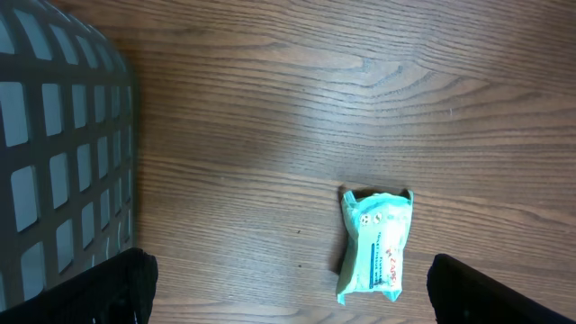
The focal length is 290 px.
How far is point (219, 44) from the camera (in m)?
0.26
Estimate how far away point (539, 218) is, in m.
0.32
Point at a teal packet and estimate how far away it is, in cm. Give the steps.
Position in the image: (376, 214)
Opposite edges: (372, 291), (377, 193)
Span in pixels = sqrt((377 - 372)^2 + (291 - 193)^2) = 98 px
Physical span ≈ 10.1 cm
Depth = focal length * physical span / span in pixels = 290 * 10.1 / 98 = 29.9 cm
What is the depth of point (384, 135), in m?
0.29
